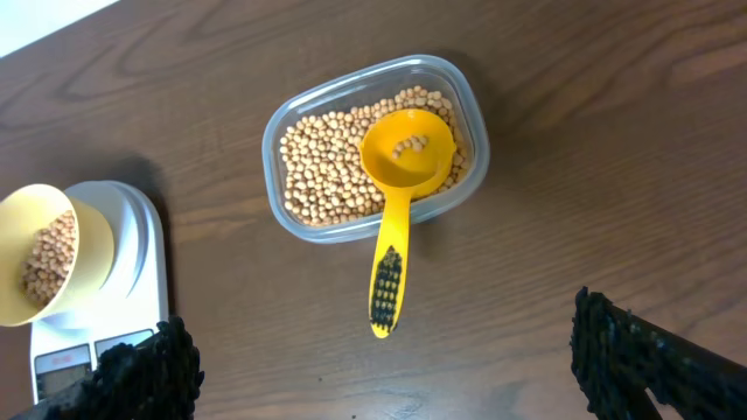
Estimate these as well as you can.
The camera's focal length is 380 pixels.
Prompt: Which is closer to the hand's fingertips, the bowl at pixel 37,203 or the yellow scoop at pixel 409,175?
Response: The yellow scoop.

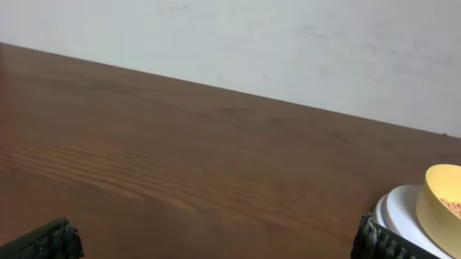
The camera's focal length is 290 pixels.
Prompt: Which is closer to the hand's fingertips, the white digital scale at pixel 395,215 or the bowl at pixel 456,183?
Response: The white digital scale.

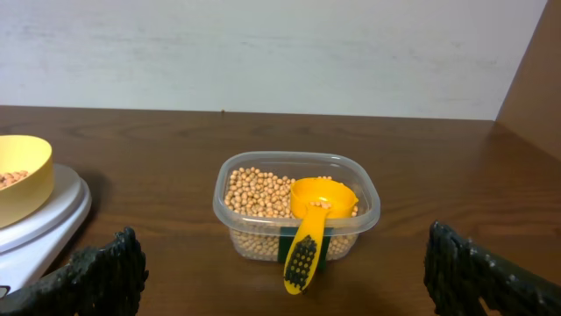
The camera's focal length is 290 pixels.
Prompt: Which is closer to the hand's fingertips, the white digital scale at pixel 33,238 or the bowl at pixel 26,150?
Response: The white digital scale.

